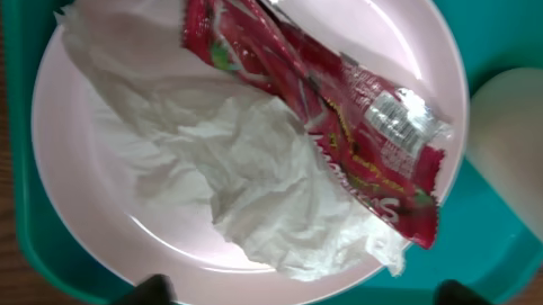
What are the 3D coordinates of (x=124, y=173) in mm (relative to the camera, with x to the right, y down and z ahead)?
(-67, 10, 174)

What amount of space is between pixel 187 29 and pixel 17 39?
2.27 inches

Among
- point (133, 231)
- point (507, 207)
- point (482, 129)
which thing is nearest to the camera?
point (482, 129)

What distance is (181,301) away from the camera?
0.190m

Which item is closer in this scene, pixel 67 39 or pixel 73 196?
pixel 67 39

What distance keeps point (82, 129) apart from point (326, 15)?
4.45 inches

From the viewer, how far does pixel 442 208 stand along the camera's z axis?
0.209 meters

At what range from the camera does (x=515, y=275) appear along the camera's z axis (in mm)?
232

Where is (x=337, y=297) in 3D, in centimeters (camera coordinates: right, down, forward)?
(4.2, 9.2, 22.5)

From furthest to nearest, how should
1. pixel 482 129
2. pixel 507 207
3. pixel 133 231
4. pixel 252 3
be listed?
pixel 507 207
pixel 133 231
pixel 482 129
pixel 252 3

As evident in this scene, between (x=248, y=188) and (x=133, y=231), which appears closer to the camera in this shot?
(x=248, y=188)

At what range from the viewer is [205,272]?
20.0 centimetres

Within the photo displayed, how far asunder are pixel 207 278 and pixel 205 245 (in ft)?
0.061

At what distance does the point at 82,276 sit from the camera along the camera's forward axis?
0.640 feet

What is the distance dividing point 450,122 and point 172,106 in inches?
4.79

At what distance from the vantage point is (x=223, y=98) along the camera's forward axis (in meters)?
0.140

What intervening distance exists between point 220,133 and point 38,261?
4.55 inches

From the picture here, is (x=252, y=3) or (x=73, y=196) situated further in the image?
(x=73, y=196)

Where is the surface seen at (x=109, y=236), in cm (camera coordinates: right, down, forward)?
(-7.6, 4.0, 17.8)

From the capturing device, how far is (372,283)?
0.232m

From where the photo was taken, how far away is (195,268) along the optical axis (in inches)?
7.82

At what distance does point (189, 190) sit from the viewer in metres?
0.176

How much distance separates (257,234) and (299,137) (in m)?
0.046
